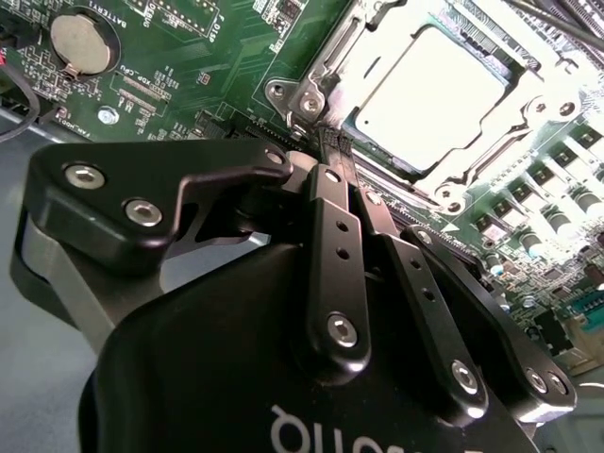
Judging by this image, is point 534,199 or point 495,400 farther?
point 534,199

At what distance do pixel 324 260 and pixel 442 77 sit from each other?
0.279 ft

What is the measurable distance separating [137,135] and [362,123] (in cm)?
9.3

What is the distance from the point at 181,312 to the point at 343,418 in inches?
1.32

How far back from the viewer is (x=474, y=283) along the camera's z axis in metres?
0.116

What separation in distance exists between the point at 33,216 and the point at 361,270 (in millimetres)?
71

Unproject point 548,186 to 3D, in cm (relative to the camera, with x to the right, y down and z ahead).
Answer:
(10.4, -1.6, 15.4)

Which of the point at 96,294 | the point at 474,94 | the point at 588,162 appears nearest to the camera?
the point at 96,294

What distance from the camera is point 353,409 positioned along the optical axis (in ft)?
0.218

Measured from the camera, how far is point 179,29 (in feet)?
0.426

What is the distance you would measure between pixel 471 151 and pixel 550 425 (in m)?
0.138

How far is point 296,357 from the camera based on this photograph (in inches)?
2.70

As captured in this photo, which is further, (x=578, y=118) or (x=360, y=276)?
(x=578, y=118)

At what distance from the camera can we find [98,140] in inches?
6.26

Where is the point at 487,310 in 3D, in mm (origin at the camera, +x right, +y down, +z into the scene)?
(52, 24, 104)

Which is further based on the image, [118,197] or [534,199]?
[534,199]

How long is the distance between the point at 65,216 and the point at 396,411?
0.238ft

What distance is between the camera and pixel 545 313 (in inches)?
8.38

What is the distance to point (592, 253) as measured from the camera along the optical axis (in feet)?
0.605

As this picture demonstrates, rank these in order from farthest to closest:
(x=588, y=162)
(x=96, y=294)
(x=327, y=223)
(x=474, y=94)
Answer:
(x=588, y=162) → (x=474, y=94) → (x=327, y=223) → (x=96, y=294)

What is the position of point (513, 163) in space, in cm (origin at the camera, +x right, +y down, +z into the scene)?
(9.0, -2.6, 15.5)

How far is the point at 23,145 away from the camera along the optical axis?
141 mm

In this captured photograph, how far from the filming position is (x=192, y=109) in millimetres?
148
